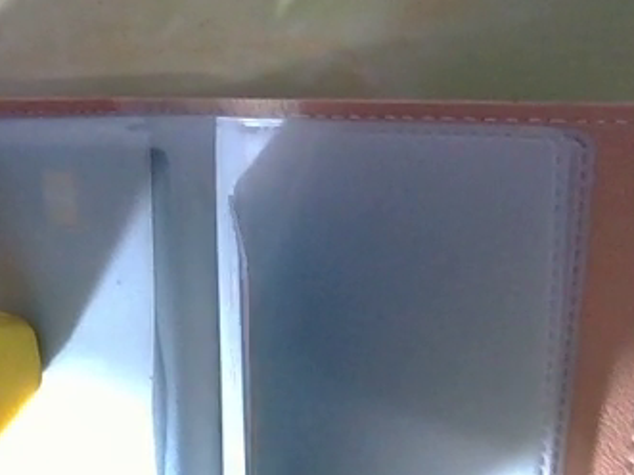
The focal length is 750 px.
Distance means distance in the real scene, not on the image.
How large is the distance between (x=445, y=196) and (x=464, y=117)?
1.2 centimetres

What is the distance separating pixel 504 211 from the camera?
0.111 m

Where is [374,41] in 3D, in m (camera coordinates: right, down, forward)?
(0.009, -0.032, 0.125)

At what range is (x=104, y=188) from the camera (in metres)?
0.141

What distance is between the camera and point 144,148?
13.6 centimetres

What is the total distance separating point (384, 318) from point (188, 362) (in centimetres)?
4.2

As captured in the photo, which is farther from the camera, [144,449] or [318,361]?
[144,449]

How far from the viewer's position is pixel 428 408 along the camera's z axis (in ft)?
0.398

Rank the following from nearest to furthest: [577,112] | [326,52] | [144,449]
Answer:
[577,112]
[326,52]
[144,449]

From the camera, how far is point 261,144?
12.8cm

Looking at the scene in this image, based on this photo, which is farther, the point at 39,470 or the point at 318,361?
the point at 39,470

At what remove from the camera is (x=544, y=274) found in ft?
0.362

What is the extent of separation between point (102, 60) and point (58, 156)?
0.070ft

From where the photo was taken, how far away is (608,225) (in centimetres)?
10.6

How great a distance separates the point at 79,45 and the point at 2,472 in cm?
10.3

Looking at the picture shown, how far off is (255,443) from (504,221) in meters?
0.061

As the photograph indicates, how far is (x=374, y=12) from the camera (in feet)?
0.407

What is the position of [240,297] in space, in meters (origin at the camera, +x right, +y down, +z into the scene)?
(-0.014, 0.011, 0.133)

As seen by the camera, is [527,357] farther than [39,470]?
No

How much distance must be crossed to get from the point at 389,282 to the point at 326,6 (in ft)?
0.155

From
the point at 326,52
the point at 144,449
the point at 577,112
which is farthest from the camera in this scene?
the point at 144,449

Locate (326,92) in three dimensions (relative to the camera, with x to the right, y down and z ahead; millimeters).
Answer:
(1, -25, 130)

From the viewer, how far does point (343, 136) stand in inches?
4.76
